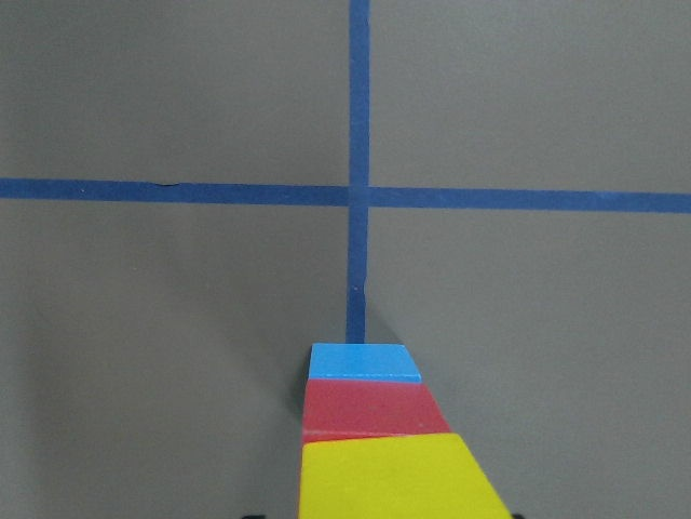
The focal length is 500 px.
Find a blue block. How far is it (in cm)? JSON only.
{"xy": [378, 362], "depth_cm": 23.4}
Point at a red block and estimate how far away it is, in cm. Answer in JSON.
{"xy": [343, 410], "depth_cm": 18.9}
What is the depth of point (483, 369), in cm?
26.8
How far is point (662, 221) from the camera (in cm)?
26.1
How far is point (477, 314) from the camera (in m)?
0.265
